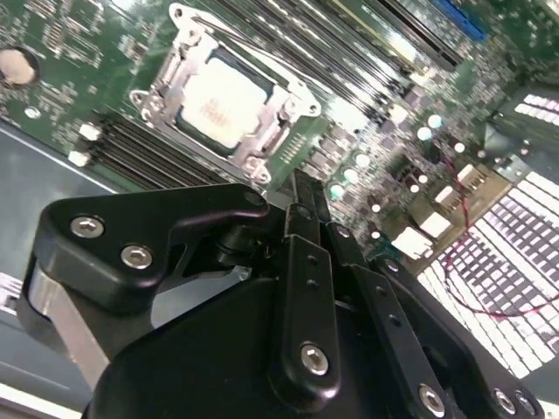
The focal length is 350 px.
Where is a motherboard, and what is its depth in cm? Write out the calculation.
Pixel: (371, 95)
Edges: (22, 130), (486, 130)
Size in pixels = 486 - 22 = 464 px
Physical size ≈ 30.5 cm
Depth = focal length * physical size / size in pixels = 350 * 30.5 / 464 = 23.0 cm
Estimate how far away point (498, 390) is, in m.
0.08
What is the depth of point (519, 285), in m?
0.17
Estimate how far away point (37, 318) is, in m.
0.08
